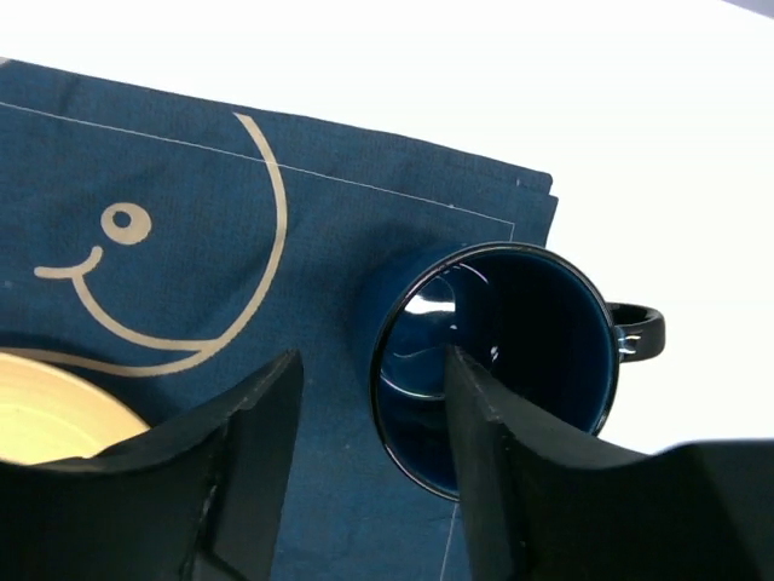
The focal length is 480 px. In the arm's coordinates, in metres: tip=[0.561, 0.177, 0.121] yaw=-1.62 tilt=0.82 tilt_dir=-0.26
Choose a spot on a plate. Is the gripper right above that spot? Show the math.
Plate: pixel (57, 416)
Going straight down, the gripper lands at: (371, 354)
Gap right in the picture ≈ -0.124 m
Gap up in the picture ≈ -0.037 m
Picture right, in the arm's axes = (cos(yaw), sin(yaw)) = (cos(-1.62), sin(-1.62)) = (-0.049, -0.999)
Picture up, in the arm's axes = (-sin(yaw), cos(yaw)) = (0.999, -0.049)
Move = gap right × picture right + gap up × picture up = -0.124 × (-0.049, -0.999) + (-0.037) × (0.999, -0.049) = (-0.031, 0.126) m
New position = tip + move = (0.561, 0.177) + (-0.031, 0.126) = (0.530, 0.303) m
Length of the move = √((-0.031)² + 0.126²) = 0.130 m
Lined up (within 0.02 m)? 0.130 ≥ 0.02, so no
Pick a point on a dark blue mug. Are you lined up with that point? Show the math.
Dark blue mug: pixel (512, 303)
Going straight down, the gripper lands at: (371, 354)
Gap right in the picture ≈ 0.073 m
Gap up in the picture ≈ 0.010 m
Picture right, in the arm's axes = (cos(yaw), sin(yaw)) = (cos(-1.62), sin(-1.62)) = (-0.049, -0.999)
Picture up, in the arm's axes = (-sin(yaw), cos(yaw)) = (0.999, -0.049)
Move = gap right × picture right + gap up × picture up = 0.073 × (-0.049, -0.999) + 0.010 × (0.999, -0.049) = (0.006, -0.073) m
New position = tip + move = (0.561, 0.177) + (0.006, -0.073) = (0.567, 0.104) m
Length of the move = √(0.006² + (-0.073)²) = 0.073 m
Lined up (within 0.02 m)? 0.073 ≥ 0.02, so no
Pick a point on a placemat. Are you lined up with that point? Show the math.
Placemat: pixel (189, 239)
Going straight down, the gripper lands at: (371, 354)
Gap right in the picture ≈ -0.067 m
Gap up in the picture ≈ 0.040 m
Picture right, in the arm's axes = (cos(yaw), sin(yaw)) = (cos(-1.62), sin(-1.62)) = (-0.049, -0.999)
Picture up, in the arm's axes = (-sin(yaw), cos(yaw)) = (0.999, -0.049)
Move = gap right × picture right + gap up × picture up = -0.067 × (-0.049, -0.999) + 0.040 × (0.999, -0.049) = (0.043, 0.065) m
New position = tip + move = (0.561, 0.177) + (0.043, 0.065) = (0.604, 0.242) m
Length of the move = √(0.043² + 0.065²) = 0.078 m
Lined up (within 0.02 m)? 0.078 ≥ 0.02, so no
